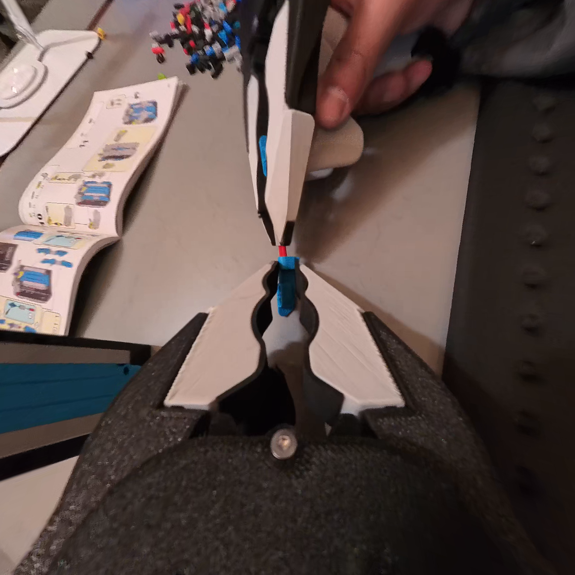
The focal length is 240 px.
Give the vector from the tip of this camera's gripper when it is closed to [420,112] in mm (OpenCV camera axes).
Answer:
(101, -118, 30)

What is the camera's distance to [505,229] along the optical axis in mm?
128

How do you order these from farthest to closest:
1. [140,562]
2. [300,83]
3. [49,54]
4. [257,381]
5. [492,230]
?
[49,54] → [492,230] → [300,83] → [257,381] → [140,562]

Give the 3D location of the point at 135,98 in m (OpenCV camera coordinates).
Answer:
(-0.169, -0.209, 0.267)

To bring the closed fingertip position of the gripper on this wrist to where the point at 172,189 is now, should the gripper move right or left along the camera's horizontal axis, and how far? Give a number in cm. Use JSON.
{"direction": "left", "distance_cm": 10.5}

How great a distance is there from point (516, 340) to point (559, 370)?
1.8 centimetres

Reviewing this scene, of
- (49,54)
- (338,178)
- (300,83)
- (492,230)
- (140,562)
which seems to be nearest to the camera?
(140,562)

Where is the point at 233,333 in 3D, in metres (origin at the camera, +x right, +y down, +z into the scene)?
(-0.019, 0.016, 0.085)

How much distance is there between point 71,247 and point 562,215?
1.068 ft

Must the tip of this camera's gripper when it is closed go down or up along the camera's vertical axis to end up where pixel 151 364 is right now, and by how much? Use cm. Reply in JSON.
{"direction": "down", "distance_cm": 3.8}

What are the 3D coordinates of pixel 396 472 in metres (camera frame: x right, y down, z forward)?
(0.021, 0.036, 0.047)

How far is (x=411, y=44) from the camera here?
0.151 meters

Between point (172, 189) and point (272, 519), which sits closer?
point (272, 519)

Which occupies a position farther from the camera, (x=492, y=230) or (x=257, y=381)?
(x=492, y=230)

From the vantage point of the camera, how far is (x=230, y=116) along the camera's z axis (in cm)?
23.1

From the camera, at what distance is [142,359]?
0.165 metres

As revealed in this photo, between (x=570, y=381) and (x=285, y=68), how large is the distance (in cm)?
18.0

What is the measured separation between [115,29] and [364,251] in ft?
1.574

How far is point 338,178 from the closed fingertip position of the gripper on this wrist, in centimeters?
8.4

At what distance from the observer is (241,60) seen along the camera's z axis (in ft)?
0.797

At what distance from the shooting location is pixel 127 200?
229 millimetres

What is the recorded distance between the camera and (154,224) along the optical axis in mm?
212

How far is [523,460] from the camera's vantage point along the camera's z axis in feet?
0.322

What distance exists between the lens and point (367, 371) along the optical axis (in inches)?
2.83

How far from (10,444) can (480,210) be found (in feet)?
0.790

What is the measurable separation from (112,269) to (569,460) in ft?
0.973

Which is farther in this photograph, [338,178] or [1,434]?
[338,178]
